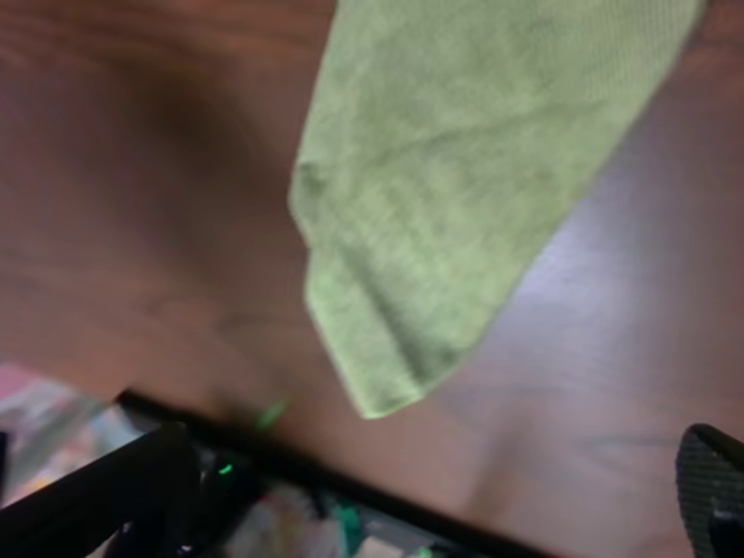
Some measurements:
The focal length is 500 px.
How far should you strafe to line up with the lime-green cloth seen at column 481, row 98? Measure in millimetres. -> right by 20 millimetres
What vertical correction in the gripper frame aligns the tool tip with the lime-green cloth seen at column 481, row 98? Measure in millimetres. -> up by 52 millimetres
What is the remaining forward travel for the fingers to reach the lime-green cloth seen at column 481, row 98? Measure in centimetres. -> 14.5 centimetres
